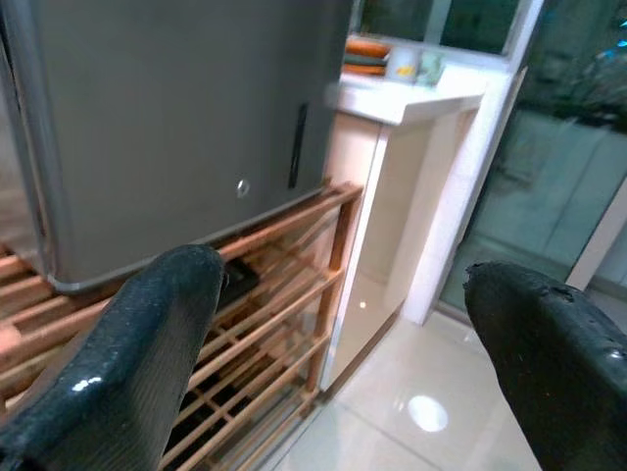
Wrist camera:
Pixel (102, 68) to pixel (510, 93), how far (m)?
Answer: 1.019
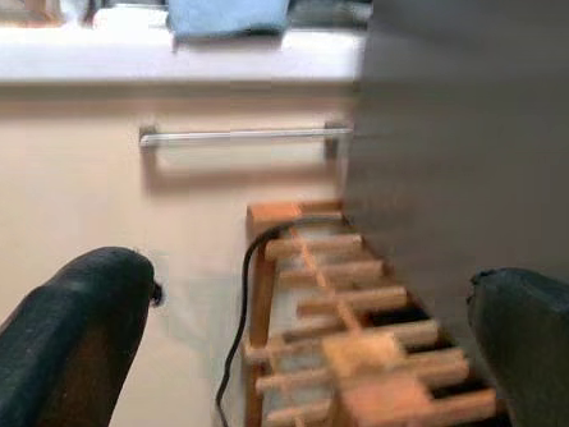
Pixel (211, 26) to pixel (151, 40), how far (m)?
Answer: 0.052
